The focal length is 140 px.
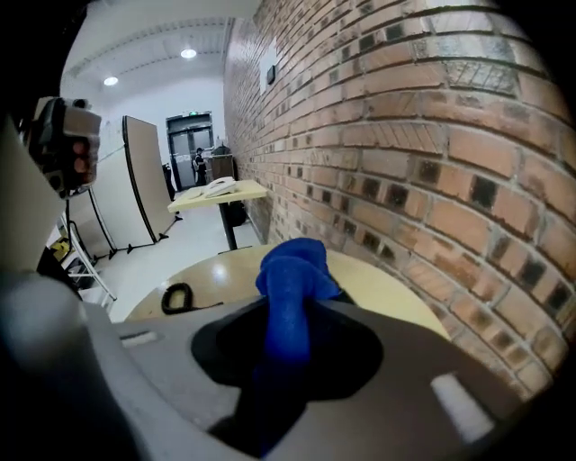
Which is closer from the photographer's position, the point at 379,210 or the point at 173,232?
the point at 379,210

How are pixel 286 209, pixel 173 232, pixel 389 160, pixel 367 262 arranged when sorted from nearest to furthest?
pixel 389 160
pixel 367 262
pixel 286 209
pixel 173 232

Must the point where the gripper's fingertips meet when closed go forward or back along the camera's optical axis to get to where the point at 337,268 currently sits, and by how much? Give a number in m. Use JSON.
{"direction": "forward", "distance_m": 0.191}

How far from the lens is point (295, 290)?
3.71 inches

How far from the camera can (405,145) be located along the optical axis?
0.183 m

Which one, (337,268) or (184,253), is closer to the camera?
(337,268)

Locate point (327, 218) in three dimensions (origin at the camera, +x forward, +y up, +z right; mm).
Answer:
(454, 38, 128)

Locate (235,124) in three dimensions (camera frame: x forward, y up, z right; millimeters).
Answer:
(1836, 1735, -900)

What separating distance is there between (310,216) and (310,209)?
3.0cm

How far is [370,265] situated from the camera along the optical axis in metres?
0.300

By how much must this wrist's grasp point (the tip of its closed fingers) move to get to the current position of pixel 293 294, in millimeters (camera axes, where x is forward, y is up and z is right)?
(-14, 6, 10)

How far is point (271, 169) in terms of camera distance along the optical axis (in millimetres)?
827

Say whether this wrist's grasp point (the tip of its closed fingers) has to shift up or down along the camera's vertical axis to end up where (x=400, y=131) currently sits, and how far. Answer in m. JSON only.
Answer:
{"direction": "up", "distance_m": 0.238}

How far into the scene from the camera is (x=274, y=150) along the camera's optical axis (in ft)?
2.328

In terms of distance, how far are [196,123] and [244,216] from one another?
4783 mm

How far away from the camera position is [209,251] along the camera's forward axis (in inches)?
57.98

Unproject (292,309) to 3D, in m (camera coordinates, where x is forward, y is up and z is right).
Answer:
(0.087, -0.056, 0.002)

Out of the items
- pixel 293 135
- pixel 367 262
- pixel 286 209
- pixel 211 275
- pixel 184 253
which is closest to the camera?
pixel 211 275

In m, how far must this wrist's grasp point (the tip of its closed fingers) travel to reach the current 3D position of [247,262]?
0.229

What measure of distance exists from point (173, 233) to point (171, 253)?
61.6 cm

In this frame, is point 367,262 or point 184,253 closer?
point 367,262

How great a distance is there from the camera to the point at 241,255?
0.335m

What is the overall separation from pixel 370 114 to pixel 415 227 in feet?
0.843

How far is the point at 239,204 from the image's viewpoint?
2.035m

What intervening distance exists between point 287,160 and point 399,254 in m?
0.582

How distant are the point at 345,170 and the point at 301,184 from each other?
0.794 ft

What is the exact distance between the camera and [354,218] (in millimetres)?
348
